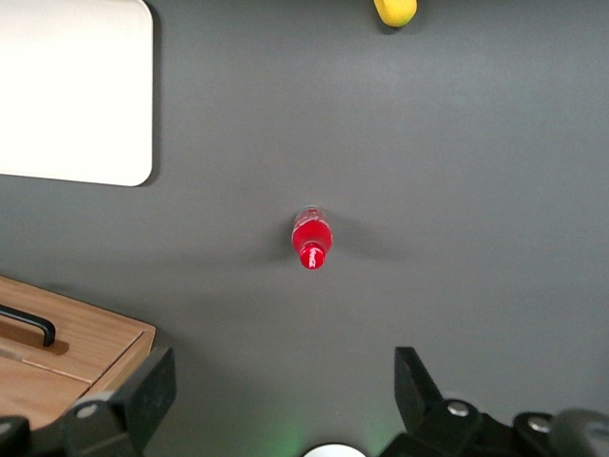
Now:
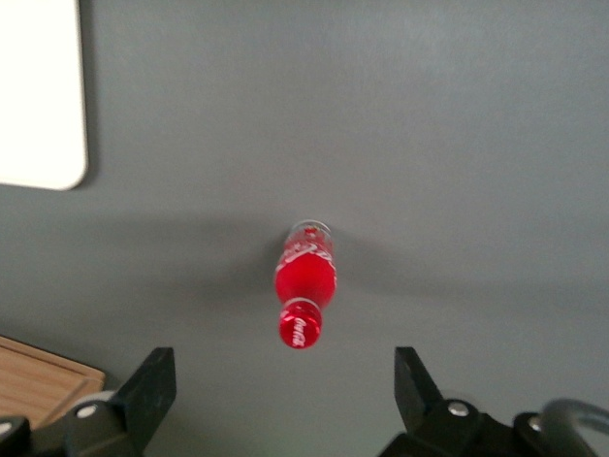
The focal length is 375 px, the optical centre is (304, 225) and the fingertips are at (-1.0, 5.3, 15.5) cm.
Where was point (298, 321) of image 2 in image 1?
[311, 251]
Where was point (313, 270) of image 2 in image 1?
[318, 228]
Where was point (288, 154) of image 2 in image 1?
[296, 160]
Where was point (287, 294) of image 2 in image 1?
[302, 240]
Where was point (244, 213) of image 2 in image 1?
[265, 201]
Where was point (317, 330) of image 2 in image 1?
[323, 259]
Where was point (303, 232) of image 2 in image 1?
[307, 211]
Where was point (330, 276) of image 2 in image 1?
[328, 233]
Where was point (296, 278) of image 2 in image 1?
[307, 231]
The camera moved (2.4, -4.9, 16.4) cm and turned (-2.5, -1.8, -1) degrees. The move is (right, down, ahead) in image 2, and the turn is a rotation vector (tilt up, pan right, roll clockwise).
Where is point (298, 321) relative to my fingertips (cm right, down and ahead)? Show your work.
Match in image 1: (311, 251)
Lens distortion: small
Without the rotation = (311, 251) rotated by (2.5, 1.8, 1) degrees = (322, 235)
Shift in y = 235 - 321 = -86 px
Pixels from centre = 235 - 225 = 10 px
Depth = (focal length × move down - pixels from centre × move ahead) / shift = (375 × (-4.9) - 10 × 16.4) / (-86) = (-1837.5 - 164) / (-86) = -2001.5 / (-86) = 23.3 cm
Right of the camera = (x - centre x) × depth / focal length = (298 - 304) × 23.3 / 375 = -0.4 cm
Down from the camera = (y - centre y) × depth / focal length = (321 - 225) × 23.3 / 375 = 6.0 cm
Offset = (right, down, depth) - fingertips = (-0.4, 6.0, 23.3) - (-1.0, 5.3, 15.5) = (0.6, 0.7, 7.8) cm
Is that point where the fingertips would close? no
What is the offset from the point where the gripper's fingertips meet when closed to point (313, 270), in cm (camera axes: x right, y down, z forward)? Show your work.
Match in image 1: (318, 228)
Lens distortion: small
Without the rotation = (318, 228) rotated by (2.5, 1.8, 1) degrees = (330, 212)
Shift in y = 212 - 270 = -58 px
Pixels from centre = 212 - 225 = -13 px
Depth = (focal length × move down - pixels from centre × move ahead) / shift = (375 × (-4.9) - (-13) × 16.4) / (-58) = (-1837.5 - (-213.2)) / (-58) = -1624.3 / (-58) = 28.0 cm
Right of the camera = (x - centre x) × depth / focal length = (313 - 304) × 28.0 / 375 = 0.7 cm
Down from the camera = (y - centre y) × depth / focal length = (270 - 225) × 28.0 / 375 = 3.4 cm
Offset = (right, down, depth) - fingertips = (0.7, 3.4, 28.0) - (-1.0, 5.3, 15.5) = (1.7, -1.9, 12.5) cm
Is that point where the fingertips would close? no
